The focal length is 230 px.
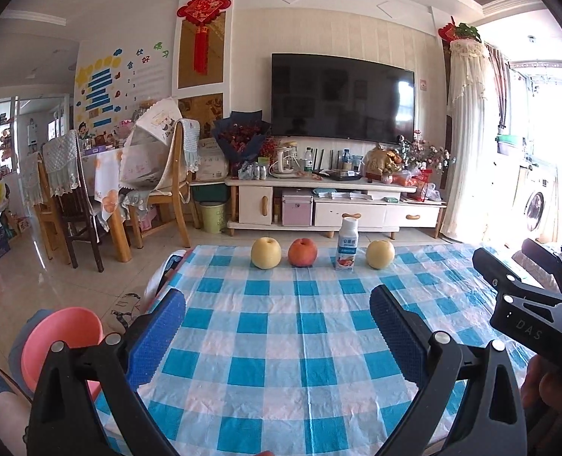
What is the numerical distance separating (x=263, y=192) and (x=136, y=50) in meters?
1.994

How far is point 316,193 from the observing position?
1.686 meters

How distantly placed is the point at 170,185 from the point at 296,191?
35.29 inches

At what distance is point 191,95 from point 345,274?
6.133ft

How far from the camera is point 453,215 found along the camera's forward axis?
1569 millimetres

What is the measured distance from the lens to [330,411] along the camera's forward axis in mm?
242

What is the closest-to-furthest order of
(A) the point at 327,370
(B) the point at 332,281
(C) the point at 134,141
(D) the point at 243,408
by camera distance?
(D) the point at 243,408, (A) the point at 327,370, (B) the point at 332,281, (C) the point at 134,141

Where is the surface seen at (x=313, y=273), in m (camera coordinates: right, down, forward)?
(0.083, 0.115, 0.577)

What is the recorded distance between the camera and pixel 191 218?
1967mm

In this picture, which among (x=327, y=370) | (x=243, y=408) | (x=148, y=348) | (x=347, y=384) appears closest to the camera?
(x=148, y=348)

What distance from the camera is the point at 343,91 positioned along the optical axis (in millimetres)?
1553

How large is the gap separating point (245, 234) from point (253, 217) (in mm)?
189

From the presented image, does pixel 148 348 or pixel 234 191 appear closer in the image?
pixel 148 348

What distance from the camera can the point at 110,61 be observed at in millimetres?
1424

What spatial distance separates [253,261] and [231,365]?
0.300m

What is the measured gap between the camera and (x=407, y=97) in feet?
5.008

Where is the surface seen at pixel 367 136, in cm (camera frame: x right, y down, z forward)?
(71.0, -75.0, 169.6)

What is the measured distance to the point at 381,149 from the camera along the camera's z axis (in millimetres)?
1735

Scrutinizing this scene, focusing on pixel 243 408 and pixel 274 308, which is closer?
pixel 243 408

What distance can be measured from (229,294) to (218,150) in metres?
1.453

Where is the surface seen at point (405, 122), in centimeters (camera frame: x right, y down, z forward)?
(106.9, -89.6, 162.2)

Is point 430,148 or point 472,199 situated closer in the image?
point 472,199

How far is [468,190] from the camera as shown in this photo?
56.32 inches
